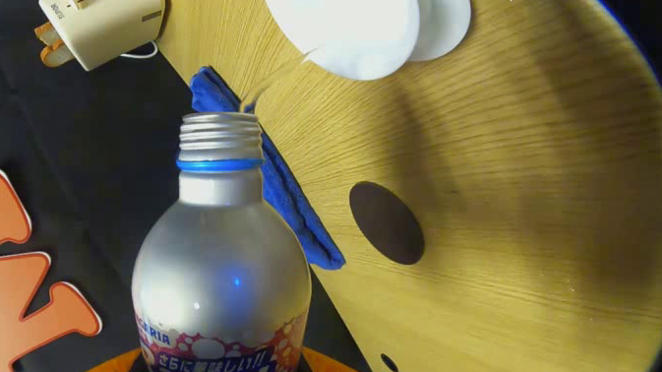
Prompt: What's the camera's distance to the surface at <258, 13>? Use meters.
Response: 0.235 m.

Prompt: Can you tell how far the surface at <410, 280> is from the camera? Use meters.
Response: 0.315 m.

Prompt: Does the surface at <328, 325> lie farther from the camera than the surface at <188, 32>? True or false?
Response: True.

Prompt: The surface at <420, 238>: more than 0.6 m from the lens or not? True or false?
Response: False.

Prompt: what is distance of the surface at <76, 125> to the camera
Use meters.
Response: 0.391 m.

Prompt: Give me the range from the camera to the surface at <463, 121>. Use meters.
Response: 0.164 m.

